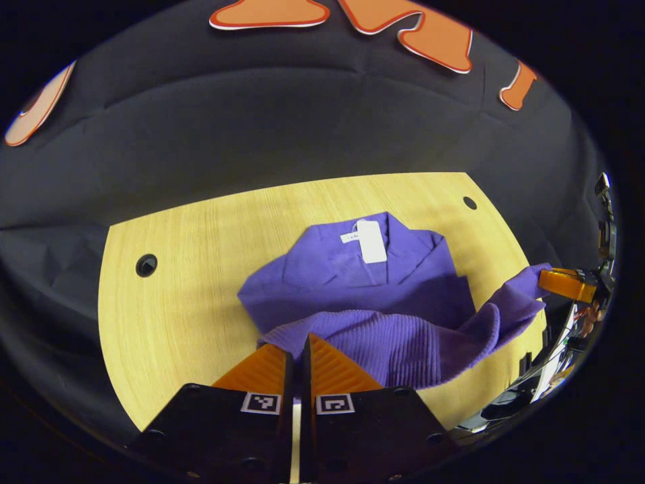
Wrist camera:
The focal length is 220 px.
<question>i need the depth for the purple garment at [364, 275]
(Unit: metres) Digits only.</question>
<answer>0.390</answer>
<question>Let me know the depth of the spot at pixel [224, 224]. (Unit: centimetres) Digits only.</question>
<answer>41.8</answer>
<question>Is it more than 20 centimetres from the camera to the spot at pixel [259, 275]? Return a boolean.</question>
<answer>true</answer>
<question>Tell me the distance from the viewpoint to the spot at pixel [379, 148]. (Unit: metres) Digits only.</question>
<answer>0.454</answer>
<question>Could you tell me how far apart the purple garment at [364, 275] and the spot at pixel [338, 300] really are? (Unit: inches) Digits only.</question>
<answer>3.0</answer>
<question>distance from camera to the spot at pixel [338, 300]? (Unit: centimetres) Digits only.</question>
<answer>35.5</answer>
